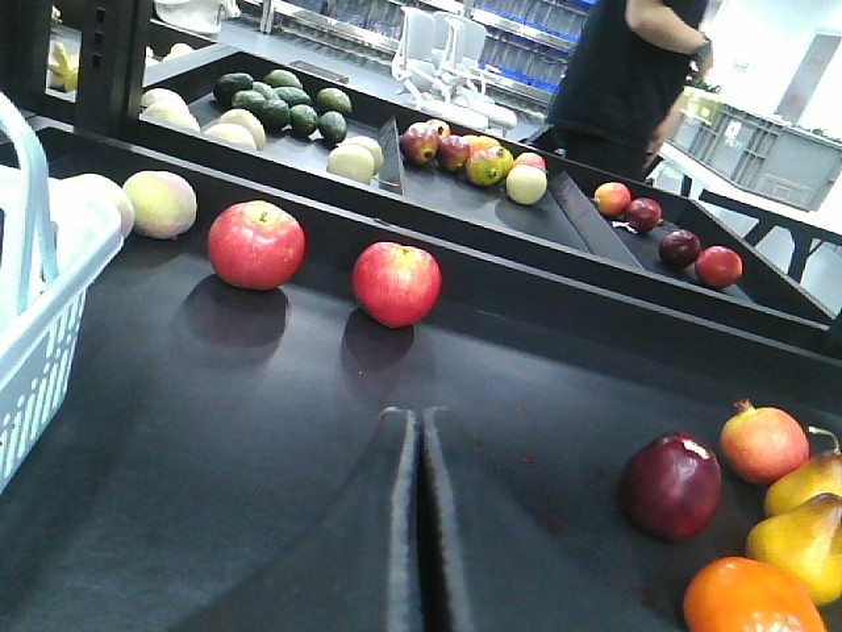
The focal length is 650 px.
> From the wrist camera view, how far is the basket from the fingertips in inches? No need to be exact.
10 inches
